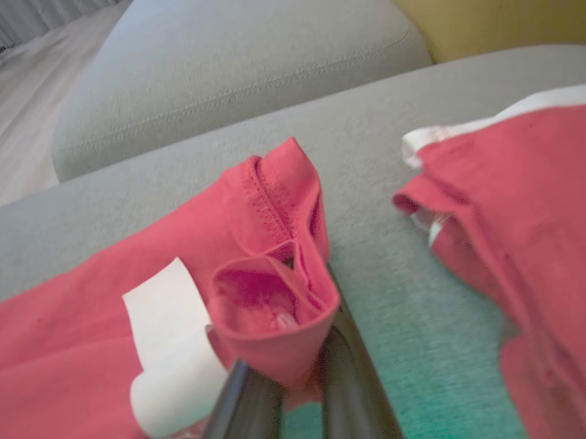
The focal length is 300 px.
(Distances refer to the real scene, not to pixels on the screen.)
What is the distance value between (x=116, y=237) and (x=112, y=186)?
0.234ft

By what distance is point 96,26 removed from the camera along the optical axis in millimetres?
2394

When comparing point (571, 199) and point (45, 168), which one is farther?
point (45, 168)

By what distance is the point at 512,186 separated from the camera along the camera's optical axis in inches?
3.99

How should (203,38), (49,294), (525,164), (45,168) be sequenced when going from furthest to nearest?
(45,168), (203,38), (49,294), (525,164)

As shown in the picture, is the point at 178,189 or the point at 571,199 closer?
the point at 571,199

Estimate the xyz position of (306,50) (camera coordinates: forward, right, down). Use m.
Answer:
(0.382, 0.016, -0.207)

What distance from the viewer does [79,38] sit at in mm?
2314

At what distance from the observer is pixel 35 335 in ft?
0.415

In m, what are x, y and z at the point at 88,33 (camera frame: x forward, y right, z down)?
(2.337, -1.539, -1.402)

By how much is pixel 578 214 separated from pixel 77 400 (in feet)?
0.598

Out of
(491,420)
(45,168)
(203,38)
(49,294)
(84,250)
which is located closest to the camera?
(491,420)

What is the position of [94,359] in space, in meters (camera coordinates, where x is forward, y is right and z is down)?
(0.110, -0.075, 0.053)

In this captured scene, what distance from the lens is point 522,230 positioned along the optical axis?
3.52 inches

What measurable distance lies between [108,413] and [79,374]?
0.022 meters

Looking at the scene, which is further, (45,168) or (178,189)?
(45,168)

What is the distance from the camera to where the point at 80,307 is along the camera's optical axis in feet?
0.424

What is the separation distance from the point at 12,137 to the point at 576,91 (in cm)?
193.1

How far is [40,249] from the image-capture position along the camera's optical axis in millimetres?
200

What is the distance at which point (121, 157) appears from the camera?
403 mm

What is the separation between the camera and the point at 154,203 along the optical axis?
0.204m

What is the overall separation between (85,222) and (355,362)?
216mm

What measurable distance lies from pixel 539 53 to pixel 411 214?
0.232 meters
